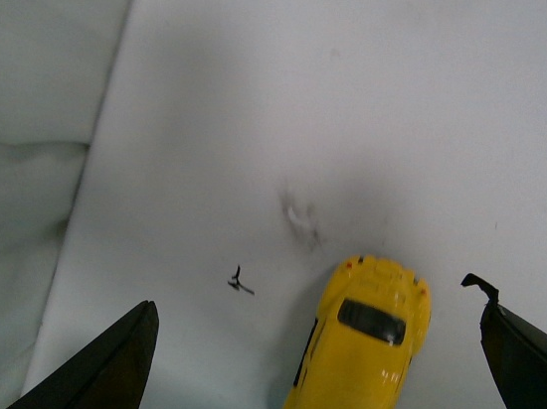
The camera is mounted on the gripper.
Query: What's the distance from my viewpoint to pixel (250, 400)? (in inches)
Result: 8.1 inches.
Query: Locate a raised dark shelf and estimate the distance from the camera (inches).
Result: I can't tell, because I don't see any raised dark shelf.
